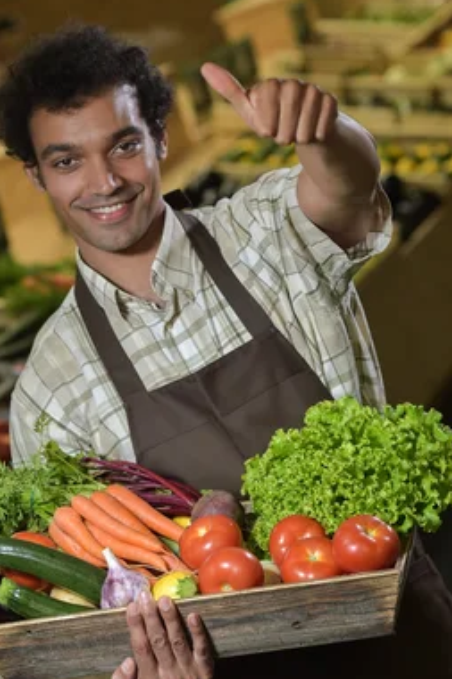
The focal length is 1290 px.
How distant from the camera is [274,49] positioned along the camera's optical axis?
23.3ft

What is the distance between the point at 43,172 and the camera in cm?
235

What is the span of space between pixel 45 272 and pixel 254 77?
4.94 feet

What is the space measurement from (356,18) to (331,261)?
502cm

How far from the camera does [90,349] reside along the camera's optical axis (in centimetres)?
242

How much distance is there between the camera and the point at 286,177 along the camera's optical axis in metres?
2.42

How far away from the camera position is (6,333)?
4.81 meters

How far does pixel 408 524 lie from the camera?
6.99ft

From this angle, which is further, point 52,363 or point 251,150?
point 251,150

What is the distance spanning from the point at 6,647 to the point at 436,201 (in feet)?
12.4

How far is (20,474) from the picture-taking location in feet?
7.74

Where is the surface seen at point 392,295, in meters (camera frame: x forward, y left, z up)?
(5.01, -0.64, 0.17)

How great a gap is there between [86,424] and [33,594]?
405 mm

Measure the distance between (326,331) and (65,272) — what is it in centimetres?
294

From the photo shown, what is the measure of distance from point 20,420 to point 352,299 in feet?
2.23

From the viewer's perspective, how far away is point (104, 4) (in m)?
11.1

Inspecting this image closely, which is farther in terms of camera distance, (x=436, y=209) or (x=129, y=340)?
(x=436, y=209)

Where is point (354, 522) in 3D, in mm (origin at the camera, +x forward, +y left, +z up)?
(2029, -200, -284)

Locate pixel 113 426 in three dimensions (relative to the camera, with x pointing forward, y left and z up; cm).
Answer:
(242, 21, -16)

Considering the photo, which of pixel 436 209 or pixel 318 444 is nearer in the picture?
pixel 318 444

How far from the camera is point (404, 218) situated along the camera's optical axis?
17.4 ft

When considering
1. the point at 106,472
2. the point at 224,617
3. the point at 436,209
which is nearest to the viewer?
the point at 224,617

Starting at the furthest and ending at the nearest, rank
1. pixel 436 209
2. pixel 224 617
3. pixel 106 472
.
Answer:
1. pixel 436 209
2. pixel 106 472
3. pixel 224 617
